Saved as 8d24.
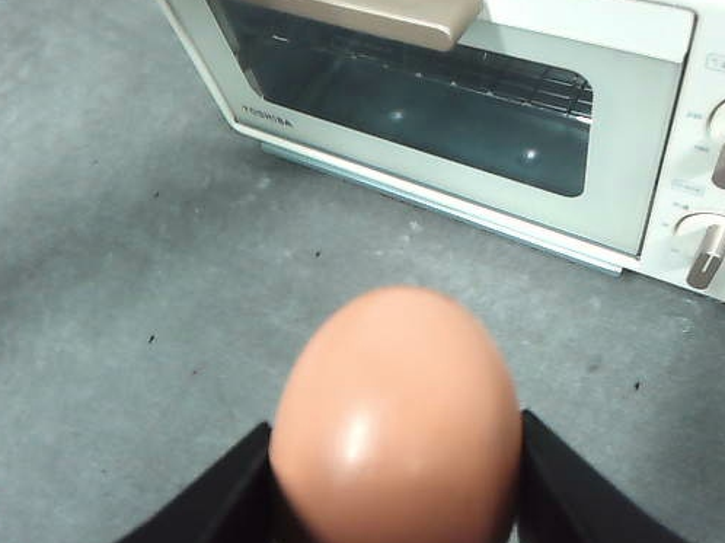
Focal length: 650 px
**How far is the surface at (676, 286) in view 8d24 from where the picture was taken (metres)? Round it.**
0.38 m

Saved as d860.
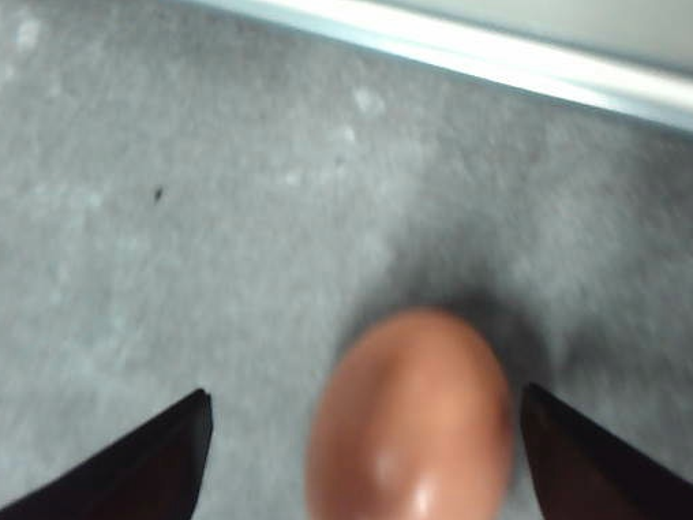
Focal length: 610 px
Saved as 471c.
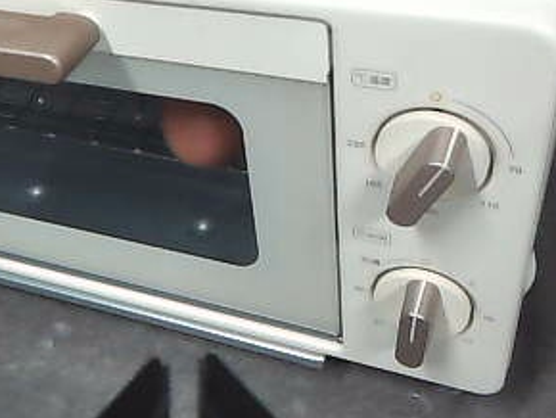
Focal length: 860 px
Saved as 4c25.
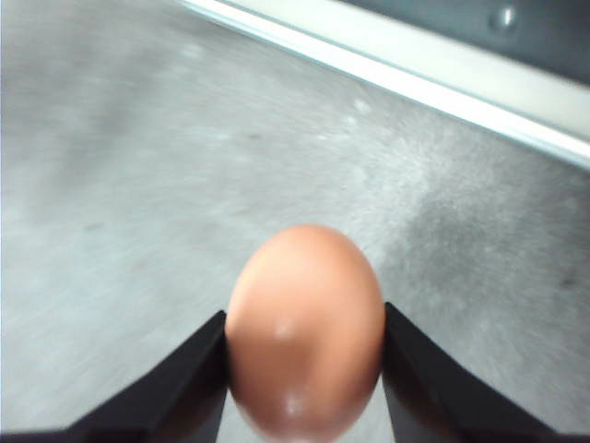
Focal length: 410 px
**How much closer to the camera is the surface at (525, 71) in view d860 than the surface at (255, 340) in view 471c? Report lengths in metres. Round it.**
0.26 m

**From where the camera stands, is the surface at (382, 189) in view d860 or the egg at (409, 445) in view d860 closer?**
the egg at (409, 445) in view d860

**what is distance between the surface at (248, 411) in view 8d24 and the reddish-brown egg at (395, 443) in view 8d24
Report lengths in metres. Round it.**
0.32 m

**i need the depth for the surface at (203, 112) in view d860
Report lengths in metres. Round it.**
0.19 m

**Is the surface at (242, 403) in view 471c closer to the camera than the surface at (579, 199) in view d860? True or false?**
true

